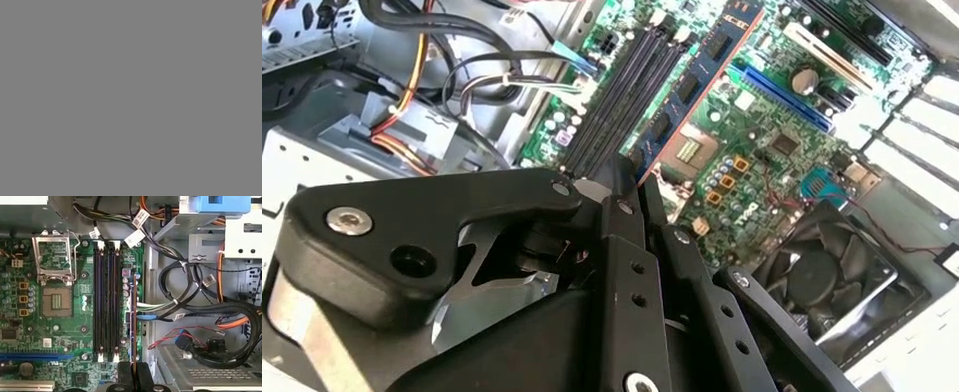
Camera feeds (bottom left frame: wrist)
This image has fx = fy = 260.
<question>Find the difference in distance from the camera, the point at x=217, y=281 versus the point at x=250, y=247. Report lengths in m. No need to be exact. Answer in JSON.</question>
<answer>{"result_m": 0.10}</answer>
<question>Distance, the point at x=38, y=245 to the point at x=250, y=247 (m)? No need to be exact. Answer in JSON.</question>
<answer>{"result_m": 0.24}</answer>
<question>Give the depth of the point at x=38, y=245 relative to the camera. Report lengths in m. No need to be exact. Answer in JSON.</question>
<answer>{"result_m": 0.32}</answer>
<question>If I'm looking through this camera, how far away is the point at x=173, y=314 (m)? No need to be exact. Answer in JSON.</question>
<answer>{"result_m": 0.36}</answer>
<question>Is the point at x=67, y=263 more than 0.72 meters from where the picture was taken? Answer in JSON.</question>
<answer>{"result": false}</answer>
